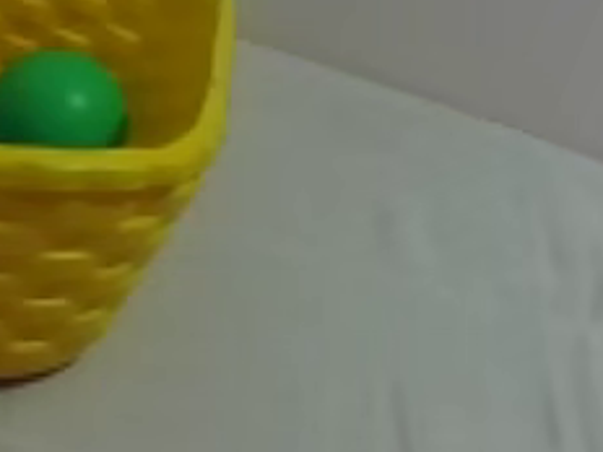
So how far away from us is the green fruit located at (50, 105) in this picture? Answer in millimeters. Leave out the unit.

419

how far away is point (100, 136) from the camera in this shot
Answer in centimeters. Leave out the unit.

42.6

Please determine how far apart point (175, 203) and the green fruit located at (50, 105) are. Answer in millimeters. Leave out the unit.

116

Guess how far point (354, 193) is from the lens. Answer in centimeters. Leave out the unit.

54.2

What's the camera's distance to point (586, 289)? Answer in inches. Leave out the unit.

20.7

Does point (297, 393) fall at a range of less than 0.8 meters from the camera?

yes

